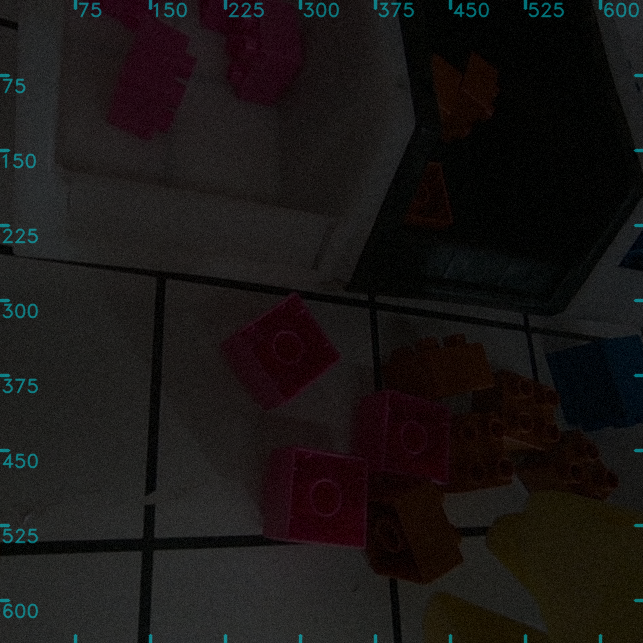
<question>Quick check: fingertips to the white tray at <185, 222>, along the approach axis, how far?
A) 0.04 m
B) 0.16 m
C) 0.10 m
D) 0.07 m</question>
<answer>C) 0.10 m</answer>
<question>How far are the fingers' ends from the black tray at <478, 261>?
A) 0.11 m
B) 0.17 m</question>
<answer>B) 0.17 m</answer>
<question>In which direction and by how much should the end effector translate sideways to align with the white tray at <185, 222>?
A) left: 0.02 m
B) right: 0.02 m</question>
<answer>A) left: 0.02 m</answer>
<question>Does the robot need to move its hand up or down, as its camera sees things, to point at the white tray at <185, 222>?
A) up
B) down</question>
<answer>A) up</answer>
